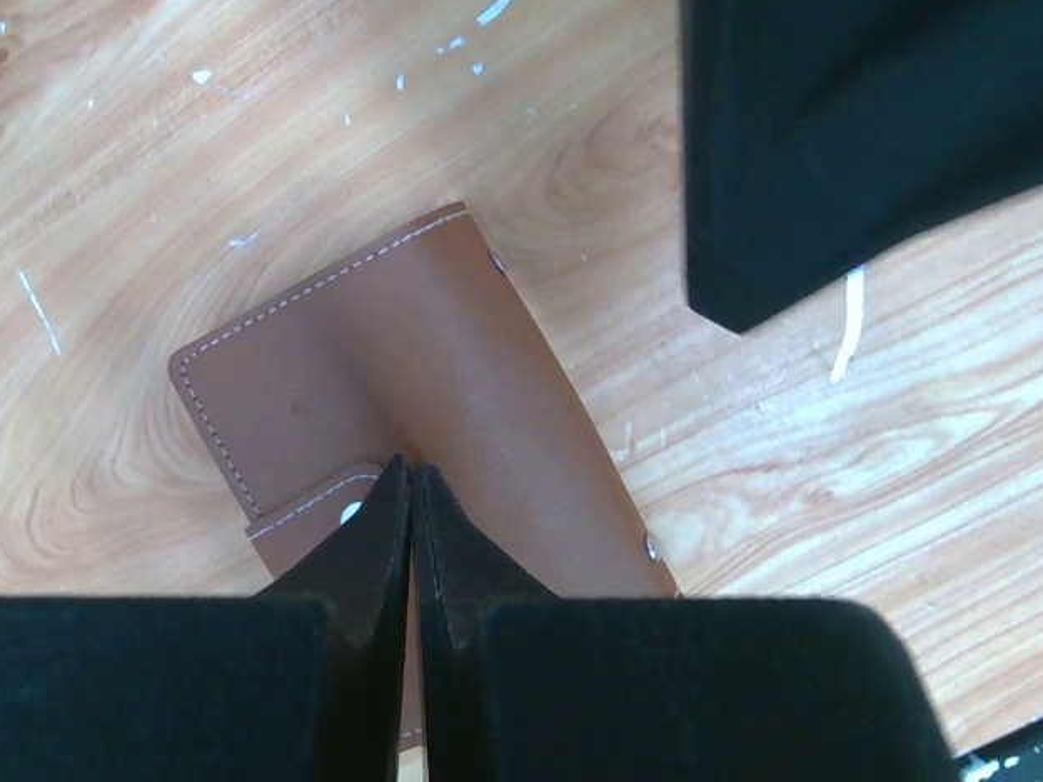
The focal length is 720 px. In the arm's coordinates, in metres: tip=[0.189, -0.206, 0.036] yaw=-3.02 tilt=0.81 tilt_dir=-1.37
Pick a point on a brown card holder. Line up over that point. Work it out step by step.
Brown card holder: at (389, 360)
Going straight down, the gripper lands at: (427, 458)
Gap right in the picture ≈ -0.007 m
Gap up in the picture ≈ 0.024 m
Picture right, in the arm's axes = (cos(yaw), sin(yaw)) = (cos(-3.02), sin(-3.02)) = (-0.993, -0.121)
Picture up, in the arm's axes = (-sin(yaw), cos(yaw)) = (0.121, -0.993)
Move = gap right · picture right + gap up · picture up = -0.007 · (-0.993, -0.121) + 0.024 · (0.121, -0.993) = (0.010, -0.023) m
Goal = tip + move = (0.189, -0.206) + (0.010, -0.023) = (0.199, -0.229) m
Length of the move = √(0.010² + (-0.023)²) = 0.025 m
Lined up already (within 0.02 m)? 0.025 ≥ 0.02, so no
